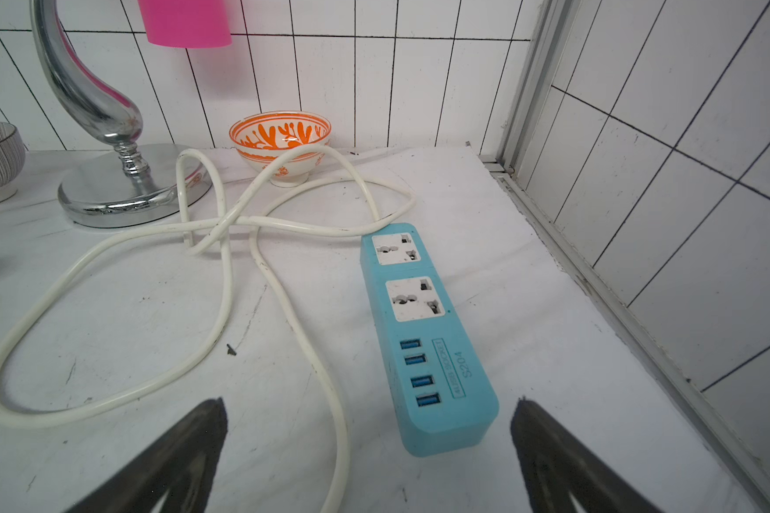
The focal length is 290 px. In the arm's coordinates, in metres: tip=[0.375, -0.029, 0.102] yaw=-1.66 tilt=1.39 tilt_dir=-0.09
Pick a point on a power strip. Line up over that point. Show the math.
Power strip: at (440, 387)
Where the gripper would land: (368, 502)
Offset right in the picture ≈ 0.037 m
Offset up in the picture ≈ 0.036 m
Picture right, in the arm's axes = (cos(yaw), sin(yaw)) = (cos(-1.66), sin(-1.66)) = (-0.089, -0.996)
Picture up, in the arm's axes = (-sin(yaw), cos(yaw)) = (0.996, -0.089)
Move = offset right × picture right + offset up × picture up = 0.037 × (-0.089, -0.996) + 0.036 × (0.996, -0.089) = (0.033, -0.040) m
New position = tip + move = (0.375, -0.029) + (0.033, -0.040) = (0.408, -0.069) m
Distance to move = √(0.033² + (-0.040)²) = 0.052 m
Already lined up (within 0.02 m)? 0.052 ≥ 0.02, so no
